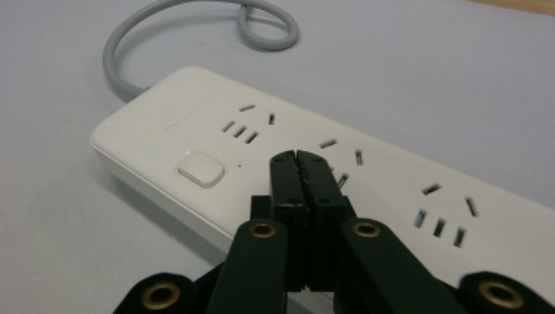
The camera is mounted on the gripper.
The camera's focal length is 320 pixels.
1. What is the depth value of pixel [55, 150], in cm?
16.9
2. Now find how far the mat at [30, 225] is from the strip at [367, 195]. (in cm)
14.6
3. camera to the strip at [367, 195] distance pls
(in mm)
114
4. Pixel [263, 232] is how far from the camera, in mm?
71
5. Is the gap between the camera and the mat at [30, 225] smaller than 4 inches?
No.
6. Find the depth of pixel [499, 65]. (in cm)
21.5
